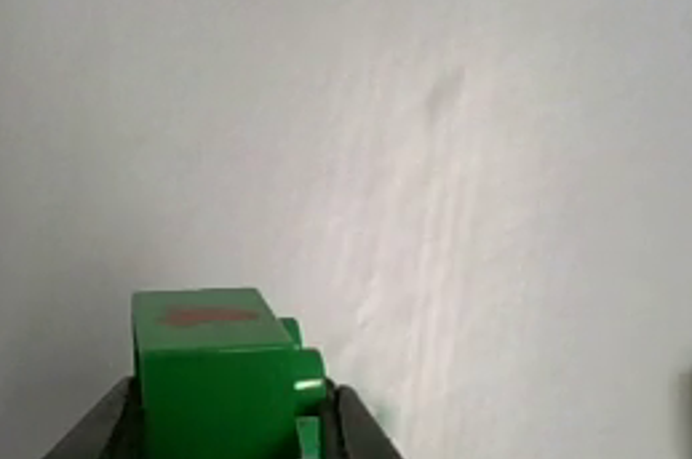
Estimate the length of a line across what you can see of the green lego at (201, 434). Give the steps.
True size ≈ 1.9 cm
Opposite edges: (146, 439), (298, 428)
Apparent size = √((298 − 146)² + (439 − 428)²) = 152 px
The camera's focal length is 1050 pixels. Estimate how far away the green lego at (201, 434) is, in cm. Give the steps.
Depth = focal length × true size ÷ apparent size = 1050 × 1.9 ÷ 152 = 13.1 cm
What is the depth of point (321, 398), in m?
0.137
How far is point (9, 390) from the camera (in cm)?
26.1
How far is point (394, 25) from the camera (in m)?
0.266
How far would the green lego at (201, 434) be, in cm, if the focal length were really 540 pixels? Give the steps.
Depth = focal length × true size ÷ apparent size = 540 × 1.9 ÷ 152 = 6.8 cm
